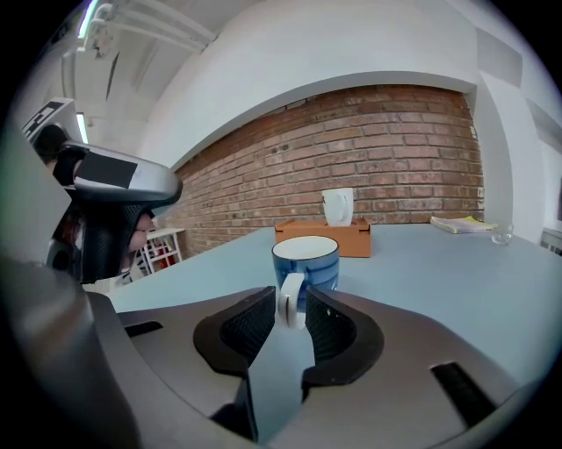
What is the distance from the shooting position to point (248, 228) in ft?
2.87

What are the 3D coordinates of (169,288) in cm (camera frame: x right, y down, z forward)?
(-25.0, 14.4, 21.7)

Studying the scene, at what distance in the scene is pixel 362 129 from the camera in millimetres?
476

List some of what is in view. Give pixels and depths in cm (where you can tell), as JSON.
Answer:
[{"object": "white mug", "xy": [338, 206], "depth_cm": 28.3}, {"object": "brown box", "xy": [355, 240], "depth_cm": 27.0}, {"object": "book", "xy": [461, 225]}, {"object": "cup", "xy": [306, 260]}, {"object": "small glass", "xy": [502, 232]}]

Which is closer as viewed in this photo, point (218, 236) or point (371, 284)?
point (371, 284)

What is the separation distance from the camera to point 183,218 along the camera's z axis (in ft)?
4.43

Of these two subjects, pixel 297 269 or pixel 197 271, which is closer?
pixel 297 269

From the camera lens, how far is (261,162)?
0.74 metres

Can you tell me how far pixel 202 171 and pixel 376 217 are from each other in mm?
1309

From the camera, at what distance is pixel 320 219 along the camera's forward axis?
2.129ft

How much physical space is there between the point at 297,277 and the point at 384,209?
0.60m

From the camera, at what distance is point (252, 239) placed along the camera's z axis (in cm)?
55.1

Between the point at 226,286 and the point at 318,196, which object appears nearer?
the point at 226,286

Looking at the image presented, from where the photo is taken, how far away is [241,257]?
0.37 meters

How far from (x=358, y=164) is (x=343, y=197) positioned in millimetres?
383

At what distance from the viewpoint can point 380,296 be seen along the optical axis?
0.496ft

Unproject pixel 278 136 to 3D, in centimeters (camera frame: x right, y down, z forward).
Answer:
(-3.0, -48.1, 65.9)

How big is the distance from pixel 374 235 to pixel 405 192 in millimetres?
281
